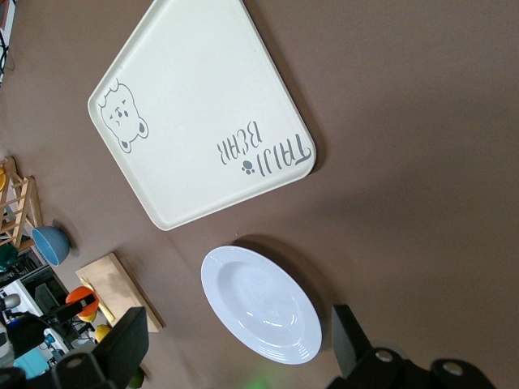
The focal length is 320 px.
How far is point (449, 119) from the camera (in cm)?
26.1
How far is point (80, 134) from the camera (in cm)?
63.1
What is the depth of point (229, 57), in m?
0.35
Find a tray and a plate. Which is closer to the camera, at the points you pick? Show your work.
Tray: pixel (195, 117), depth ~ 42.3 cm
Plate: pixel (258, 301), depth ~ 50.8 cm
Comparison: 42.3 < 50.8
Closer to the camera: tray
